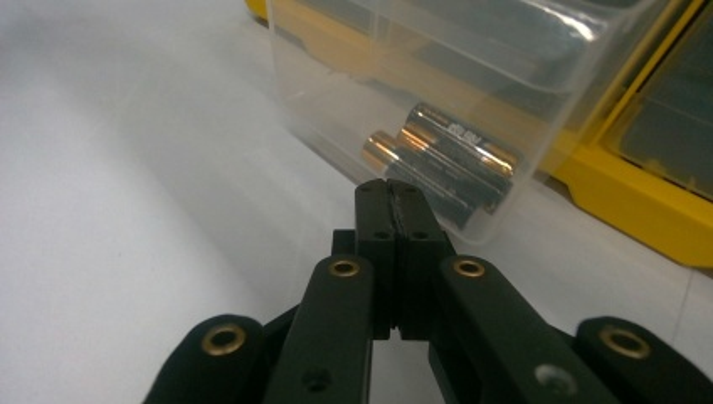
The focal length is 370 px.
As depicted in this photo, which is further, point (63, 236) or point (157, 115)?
point (157, 115)

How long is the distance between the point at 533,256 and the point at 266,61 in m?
0.199

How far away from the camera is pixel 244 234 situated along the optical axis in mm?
149

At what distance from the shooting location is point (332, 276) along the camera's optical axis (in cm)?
6.7

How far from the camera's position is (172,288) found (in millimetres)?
130

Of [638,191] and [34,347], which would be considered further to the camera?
[638,191]

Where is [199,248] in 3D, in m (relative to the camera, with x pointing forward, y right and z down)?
(0.142, -0.061, 0.018)

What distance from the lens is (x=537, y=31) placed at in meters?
0.073

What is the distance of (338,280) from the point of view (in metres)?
0.066

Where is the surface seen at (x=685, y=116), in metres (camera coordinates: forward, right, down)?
(0.141, 0.127, -0.033)

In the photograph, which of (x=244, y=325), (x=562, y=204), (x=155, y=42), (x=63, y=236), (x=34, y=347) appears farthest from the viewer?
(x=155, y=42)

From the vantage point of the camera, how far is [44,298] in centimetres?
12.3

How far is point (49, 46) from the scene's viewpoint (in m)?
0.229

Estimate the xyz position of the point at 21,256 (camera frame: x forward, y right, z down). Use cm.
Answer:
(13.3, -12.2, 2.0)

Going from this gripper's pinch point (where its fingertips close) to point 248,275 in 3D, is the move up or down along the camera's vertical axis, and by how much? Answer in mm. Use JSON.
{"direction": "down", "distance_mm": 21}

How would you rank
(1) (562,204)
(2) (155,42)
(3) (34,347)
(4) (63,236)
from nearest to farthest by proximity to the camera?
(3) (34,347) → (4) (63,236) → (1) (562,204) → (2) (155,42)

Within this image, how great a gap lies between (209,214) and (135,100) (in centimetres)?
9.8

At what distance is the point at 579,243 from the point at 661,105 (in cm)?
6.3

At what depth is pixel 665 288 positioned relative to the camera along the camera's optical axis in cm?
15.1

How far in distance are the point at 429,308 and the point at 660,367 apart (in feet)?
0.122

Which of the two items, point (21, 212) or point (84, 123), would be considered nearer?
point (21, 212)

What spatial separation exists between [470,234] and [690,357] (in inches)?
3.57

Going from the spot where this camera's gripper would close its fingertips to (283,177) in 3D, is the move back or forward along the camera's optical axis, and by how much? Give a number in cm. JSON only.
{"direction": "forward", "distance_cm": 6.1}

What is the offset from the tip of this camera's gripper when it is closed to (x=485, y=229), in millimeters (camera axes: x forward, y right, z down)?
(13, 35, 3)

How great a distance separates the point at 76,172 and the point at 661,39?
24.5cm

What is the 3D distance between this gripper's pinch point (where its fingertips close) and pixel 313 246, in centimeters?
4.6

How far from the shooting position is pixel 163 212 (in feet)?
0.500
